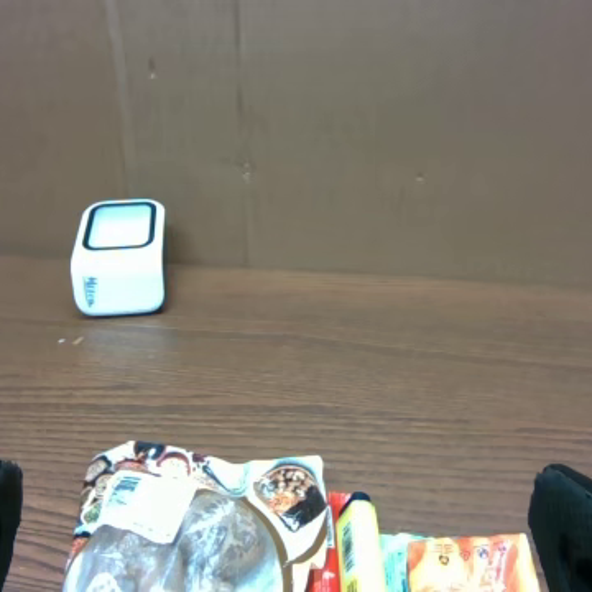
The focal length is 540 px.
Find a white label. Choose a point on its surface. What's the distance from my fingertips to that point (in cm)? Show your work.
Where the fingertips would meet: pixel (276, 489), depth ≈ 9.5 cm
White label: pixel (148, 500), depth ≈ 28.4 cm
Ahead = object depth - fingertip depth = 28.4 - 9.5 = 18.9 cm
Right of the fingertips ≈ -6.9 cm
Down from the fingertips ≈ 7.6 cm
Total distance = sqrt(ahead^2 + right^2 + down^2) = sqrt(18.9^2 + (-6.9)^2 + 7.6^2) = 21.5 cm
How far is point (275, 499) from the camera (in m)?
0.293
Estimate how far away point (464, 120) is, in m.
0.537
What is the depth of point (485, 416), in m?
0.393
